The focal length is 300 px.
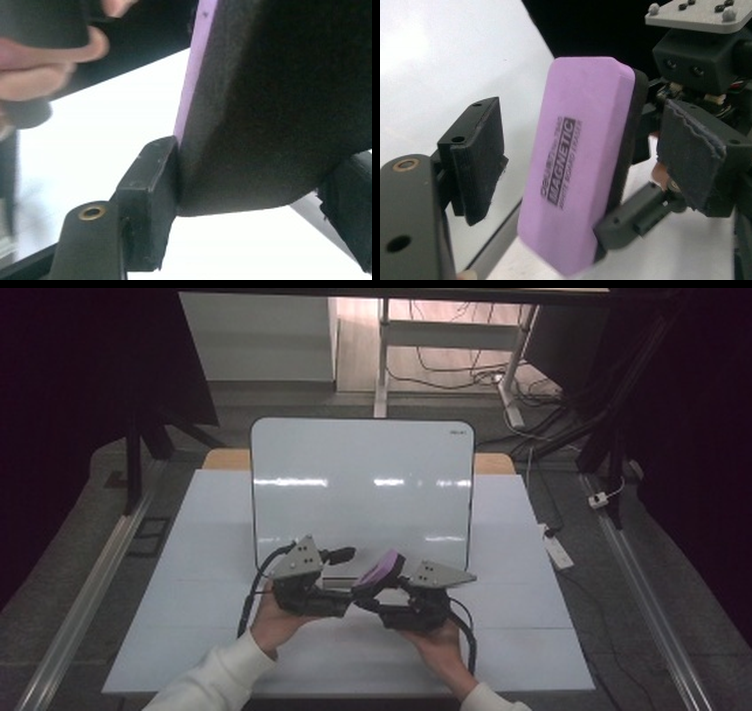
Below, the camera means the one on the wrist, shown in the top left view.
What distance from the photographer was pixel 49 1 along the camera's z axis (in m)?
0.103

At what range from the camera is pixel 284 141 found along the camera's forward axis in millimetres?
70

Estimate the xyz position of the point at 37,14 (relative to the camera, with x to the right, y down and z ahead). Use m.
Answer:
(-0.048, -0.041, 0.103)

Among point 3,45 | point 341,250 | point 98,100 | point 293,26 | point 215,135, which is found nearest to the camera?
point 293,26

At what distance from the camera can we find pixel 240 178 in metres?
0.081

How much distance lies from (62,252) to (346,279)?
6.33 inches

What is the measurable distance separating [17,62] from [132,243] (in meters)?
0.100

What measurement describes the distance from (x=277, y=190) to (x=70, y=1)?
9.3 centimetres

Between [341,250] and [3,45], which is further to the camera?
[341,250]

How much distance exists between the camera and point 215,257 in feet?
0.633

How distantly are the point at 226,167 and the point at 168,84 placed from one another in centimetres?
37.0

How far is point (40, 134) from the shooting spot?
0.411m

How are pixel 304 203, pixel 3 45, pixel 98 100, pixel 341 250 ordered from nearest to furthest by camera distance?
pixel 3 45
pixel 341 250
pixel 304 203
pixel 98 100

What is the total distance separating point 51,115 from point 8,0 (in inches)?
2.89

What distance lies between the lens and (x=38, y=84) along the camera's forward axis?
0.456 feet

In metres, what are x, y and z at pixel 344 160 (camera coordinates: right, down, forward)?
(0.044, 0.006, 0.078)

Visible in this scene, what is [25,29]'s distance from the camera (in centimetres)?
10.4

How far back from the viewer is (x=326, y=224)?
185mm

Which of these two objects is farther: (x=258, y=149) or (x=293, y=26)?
(x=258, y=149)

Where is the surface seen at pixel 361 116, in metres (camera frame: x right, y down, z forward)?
(0.041, -0.005, 0.065)

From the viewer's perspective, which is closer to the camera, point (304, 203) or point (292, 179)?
point (292, 179)

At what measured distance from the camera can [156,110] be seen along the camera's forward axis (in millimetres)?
381

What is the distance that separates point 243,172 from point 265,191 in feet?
0.047
